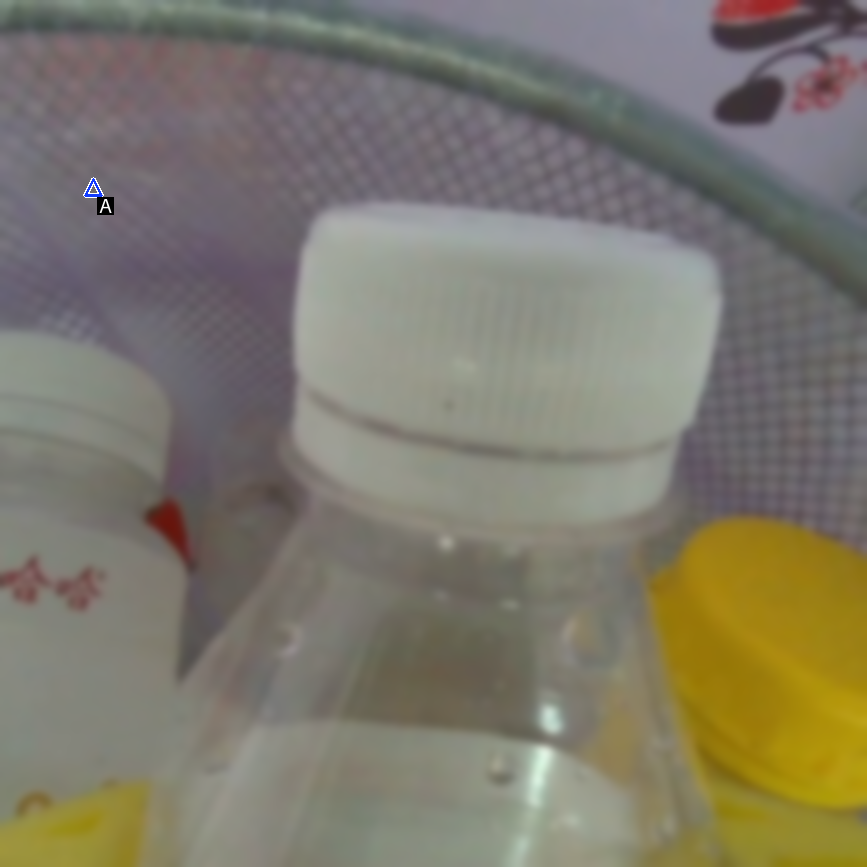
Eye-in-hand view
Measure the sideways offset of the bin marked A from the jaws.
5.0 centimetres to the left.
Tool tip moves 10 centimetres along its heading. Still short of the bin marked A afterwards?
Nope.
